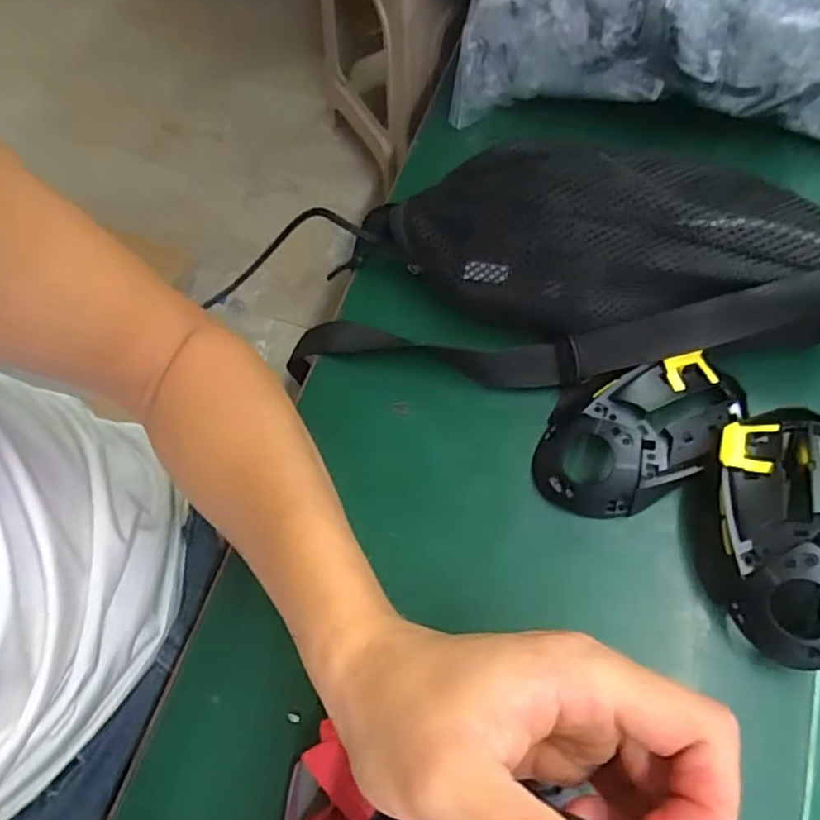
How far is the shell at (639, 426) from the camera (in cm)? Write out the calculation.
Endpoints: (538, 492), (727, 374)
True size ~ 12.0 cm
Size in the image = sqrt((727 - 538)**2 + (492 - 374)**2) = 223 px
Focal length ~ 620 px
Depth = focal length * true size / size in the image = 620 * 12.0 / 223 = 33.4 cm
